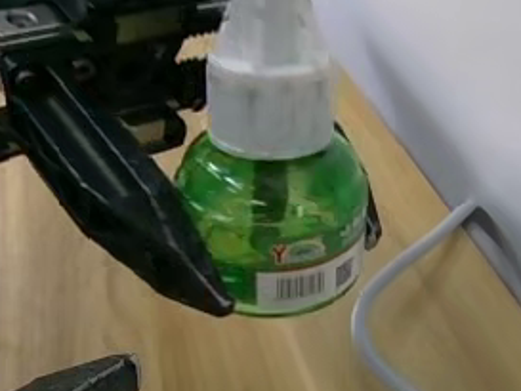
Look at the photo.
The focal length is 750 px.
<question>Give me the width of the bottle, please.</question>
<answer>About 3.2 cm</answer>
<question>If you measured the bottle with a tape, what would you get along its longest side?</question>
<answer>About 6.4 cm</answer>
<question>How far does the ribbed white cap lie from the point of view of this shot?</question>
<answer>About 14.6 cm</answer>
